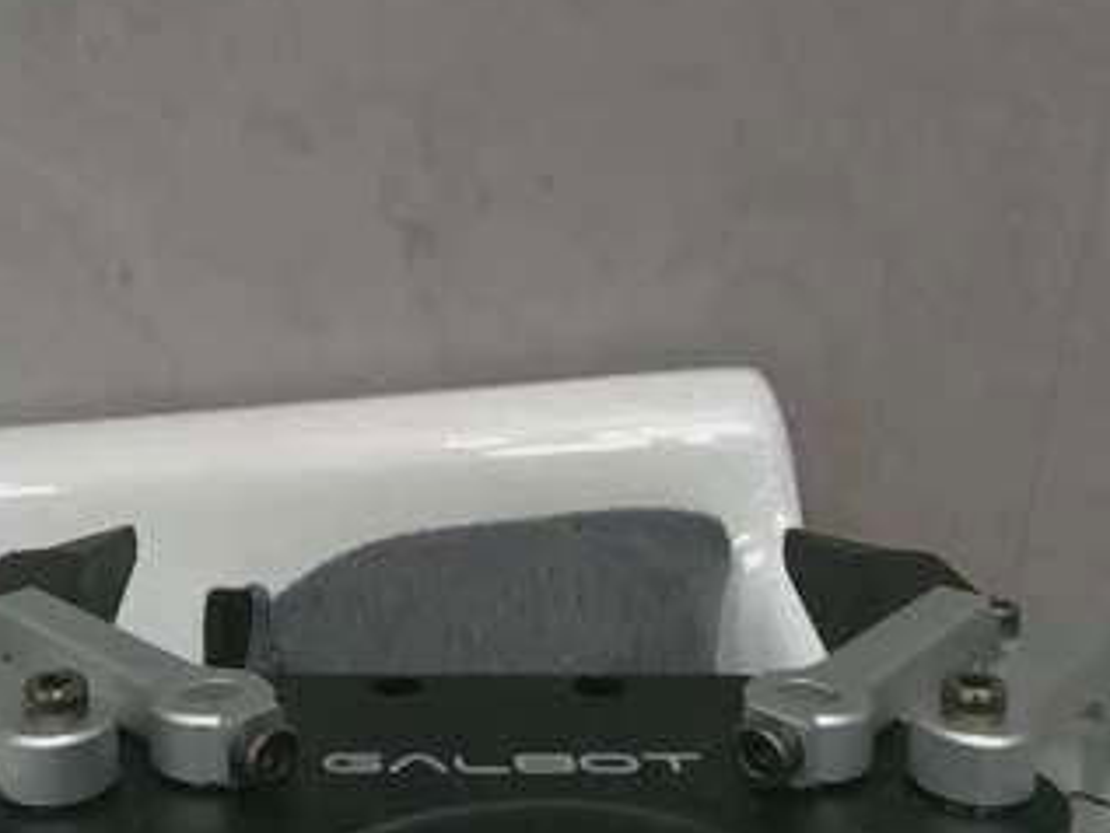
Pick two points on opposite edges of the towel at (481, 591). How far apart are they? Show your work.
True size ≈ 9.4 cm
Endpoints: (285, 591), (730, 591)
Size in the image = 730 - 285 = 445 px
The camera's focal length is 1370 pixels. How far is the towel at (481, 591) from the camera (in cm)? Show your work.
Distance = focal length · true size / size in the image = 1370 · 9.4 / 445 = 28.9 cm
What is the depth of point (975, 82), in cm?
29.9
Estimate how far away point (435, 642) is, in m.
0.28
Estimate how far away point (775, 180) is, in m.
0.31
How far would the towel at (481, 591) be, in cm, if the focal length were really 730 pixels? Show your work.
Distance = focal length · true size / size in the image = 730 · 9.4 / 445 = 15.4 cm
